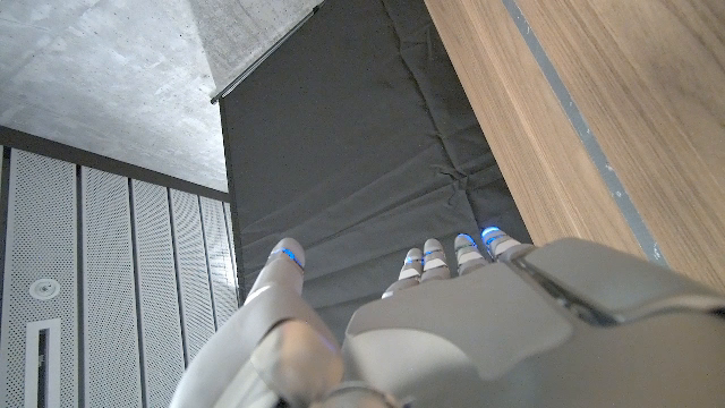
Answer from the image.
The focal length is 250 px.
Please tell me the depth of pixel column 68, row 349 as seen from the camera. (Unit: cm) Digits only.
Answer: 95.2
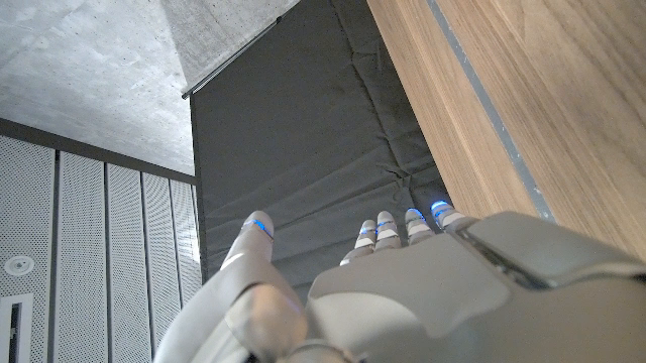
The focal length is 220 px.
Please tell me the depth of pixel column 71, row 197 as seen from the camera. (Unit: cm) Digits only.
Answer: 112.5
